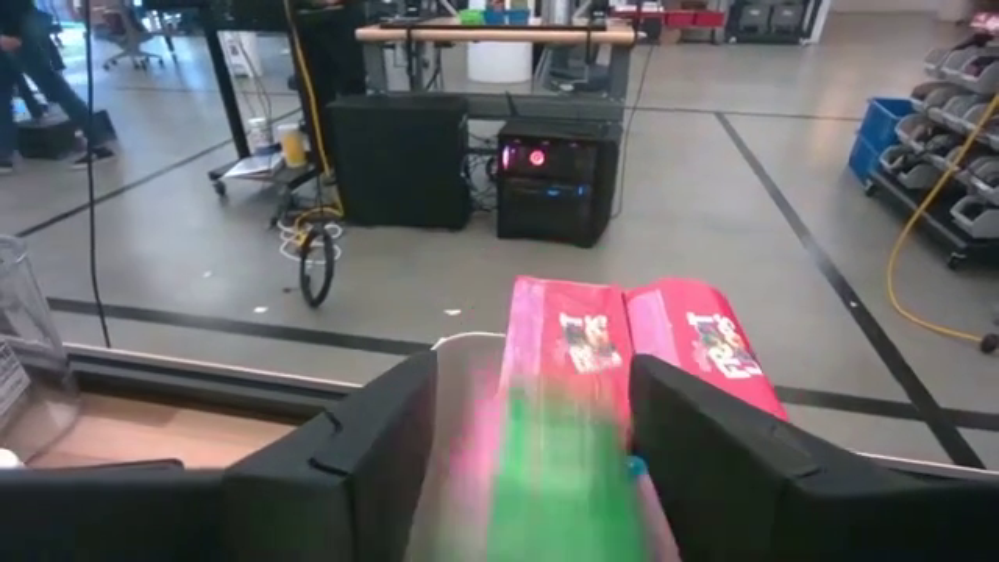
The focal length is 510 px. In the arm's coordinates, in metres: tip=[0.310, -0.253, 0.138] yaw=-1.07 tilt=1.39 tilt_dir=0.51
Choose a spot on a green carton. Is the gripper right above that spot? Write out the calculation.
Green carton: pixel (550, 470)
Where the gripper would land: (542, 466)
Gap right in the image ~ 0.002 m
Gap up in the image ~ -0.001 m
Image right, in the arm's axes = (cos(yaw), sin(yaw)) = (cos(-1.07), sin(-1.07)) = (0.480, -0.877)
Image up, in the arm's axes = (-sin(yaw), cos(yaw)) = (0.877, 0.480)
Move = gap right * image right + gap up * image up = 0.002 * (0.480, -0.877) + (-0.001) * (0.877, 0.480) = (0.000, -0.002) m
Goal = tip + move = (0.310, -0.253) + (0.000, -0.002) = (0.310, -0.255) m
Length of the move = sqrt(0.000**2 + (-0.002)**2) = 0.002 m
Lined up (within 0.02 m)? 0.002 < 0.02, so yes
